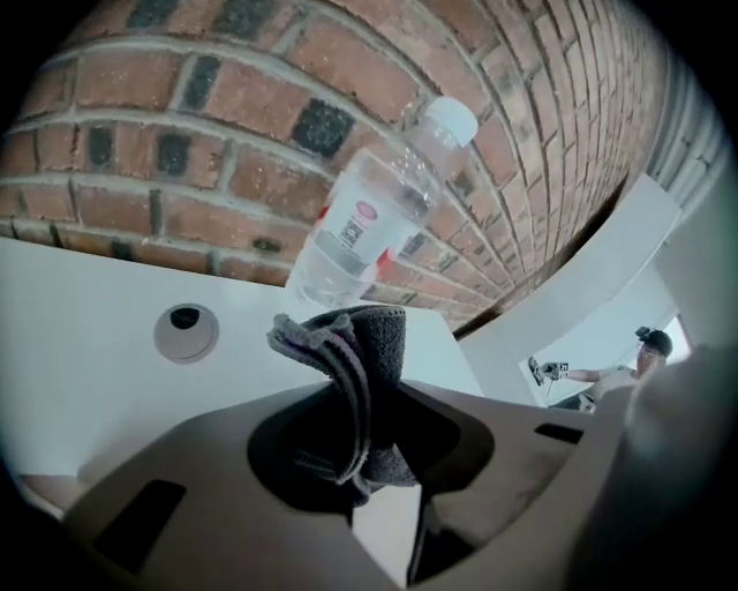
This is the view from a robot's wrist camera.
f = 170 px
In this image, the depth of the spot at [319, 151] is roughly 12.1 cm.
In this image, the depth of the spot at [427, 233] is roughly 24.3 cm.
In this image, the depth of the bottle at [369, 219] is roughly 9.1 cm.
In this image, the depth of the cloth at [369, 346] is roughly 7.5 cm.
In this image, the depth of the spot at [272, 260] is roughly 19.4 cm.
